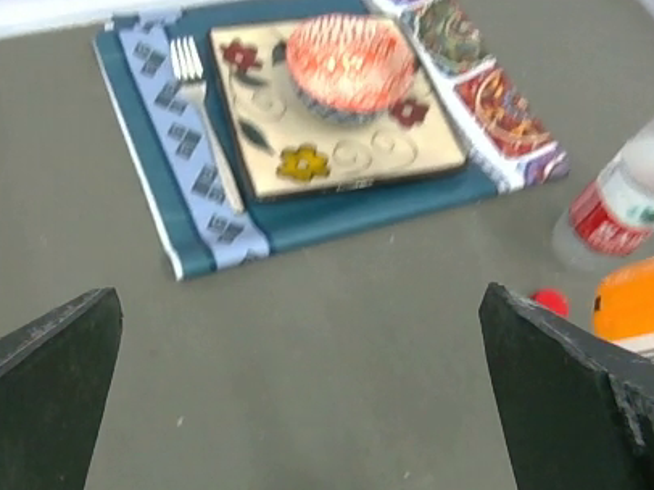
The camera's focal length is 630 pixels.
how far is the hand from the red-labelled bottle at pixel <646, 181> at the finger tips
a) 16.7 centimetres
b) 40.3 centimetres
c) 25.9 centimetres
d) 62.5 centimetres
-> b) 40.3 centimetres
